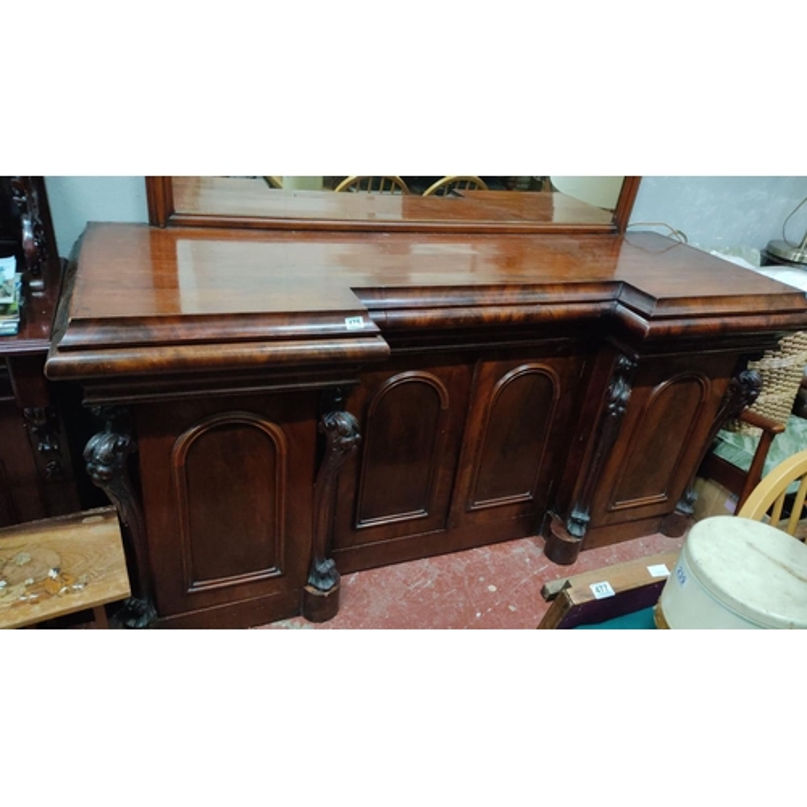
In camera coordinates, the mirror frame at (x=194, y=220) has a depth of 258 cm.
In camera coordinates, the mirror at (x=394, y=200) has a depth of 294 cm.
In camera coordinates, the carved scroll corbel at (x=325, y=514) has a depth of 249 cm.
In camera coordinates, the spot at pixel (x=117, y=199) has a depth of 257 cm.
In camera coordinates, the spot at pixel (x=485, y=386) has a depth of 267 cm.
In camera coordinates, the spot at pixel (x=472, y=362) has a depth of 261 cm.
